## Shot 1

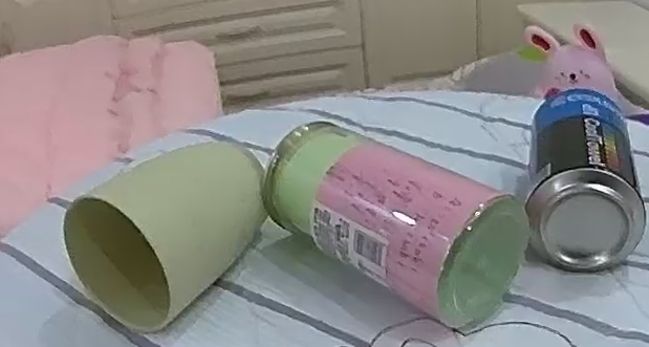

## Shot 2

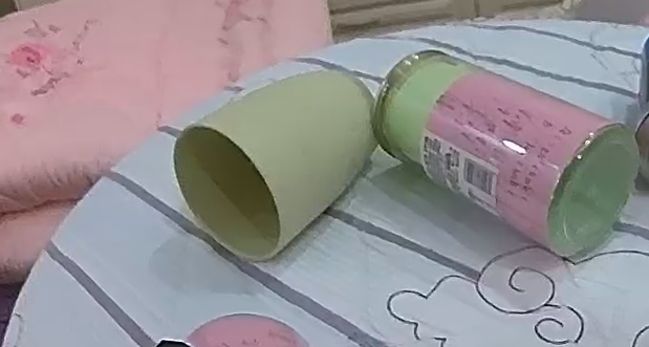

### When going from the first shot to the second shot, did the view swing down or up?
down

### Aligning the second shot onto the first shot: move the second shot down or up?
down

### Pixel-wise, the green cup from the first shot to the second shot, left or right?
right

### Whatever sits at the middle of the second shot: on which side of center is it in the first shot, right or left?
left

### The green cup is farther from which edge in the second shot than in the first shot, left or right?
left

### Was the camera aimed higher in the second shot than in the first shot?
no

